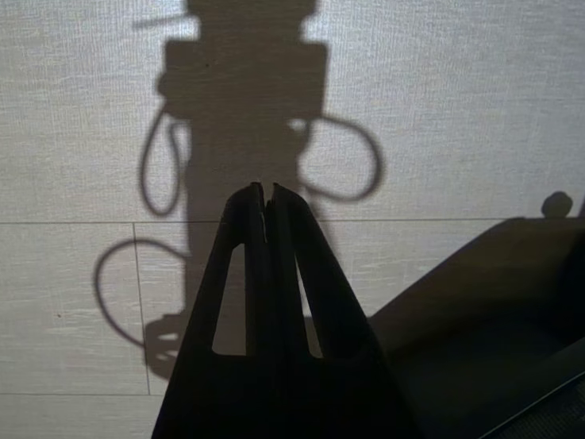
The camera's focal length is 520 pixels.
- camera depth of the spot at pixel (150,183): 43.4 cm
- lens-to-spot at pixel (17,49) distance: 38.1 cm
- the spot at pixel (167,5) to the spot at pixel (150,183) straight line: 14.3 cm
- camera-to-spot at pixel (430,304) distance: 51.0 cm
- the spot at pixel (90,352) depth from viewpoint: 49.2 cm
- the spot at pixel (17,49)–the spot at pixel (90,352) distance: 29.0 cm
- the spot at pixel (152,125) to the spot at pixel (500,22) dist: 28.3 cm
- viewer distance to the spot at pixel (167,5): 38.5 cm
